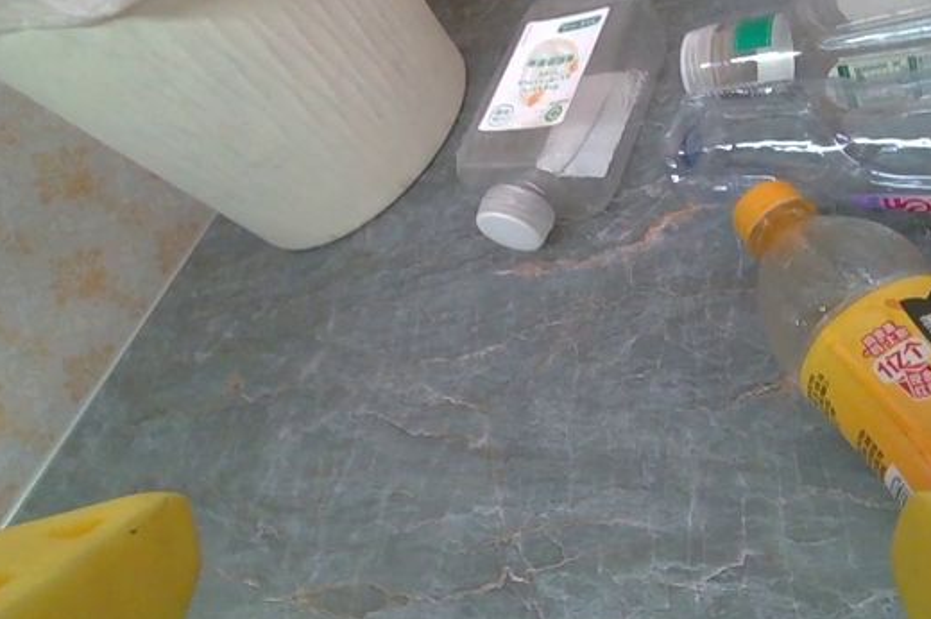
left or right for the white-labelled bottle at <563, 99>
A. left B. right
B
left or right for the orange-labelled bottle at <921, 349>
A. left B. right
B
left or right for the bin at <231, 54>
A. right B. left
B
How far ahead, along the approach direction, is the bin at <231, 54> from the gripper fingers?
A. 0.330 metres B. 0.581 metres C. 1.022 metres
A
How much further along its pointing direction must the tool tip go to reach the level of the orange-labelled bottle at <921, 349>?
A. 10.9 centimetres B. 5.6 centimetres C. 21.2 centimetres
A
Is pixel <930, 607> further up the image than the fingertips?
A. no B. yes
A
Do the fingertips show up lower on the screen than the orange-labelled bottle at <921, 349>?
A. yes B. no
A
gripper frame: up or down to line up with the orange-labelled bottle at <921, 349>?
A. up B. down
B
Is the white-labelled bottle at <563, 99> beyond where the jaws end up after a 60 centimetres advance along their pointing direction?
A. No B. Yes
A
